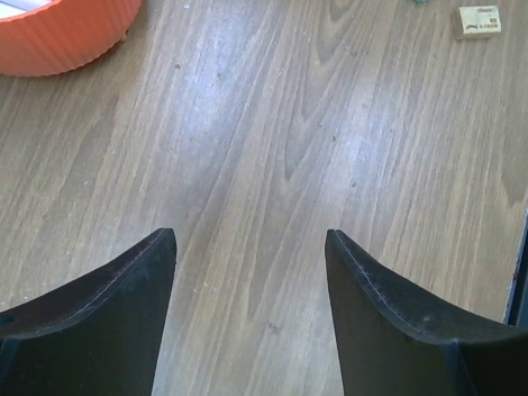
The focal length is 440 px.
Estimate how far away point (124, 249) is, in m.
0.289
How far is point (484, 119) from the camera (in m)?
0.338
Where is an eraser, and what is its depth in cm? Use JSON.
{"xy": [473, 21], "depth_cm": 33.4}
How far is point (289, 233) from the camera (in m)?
0.305
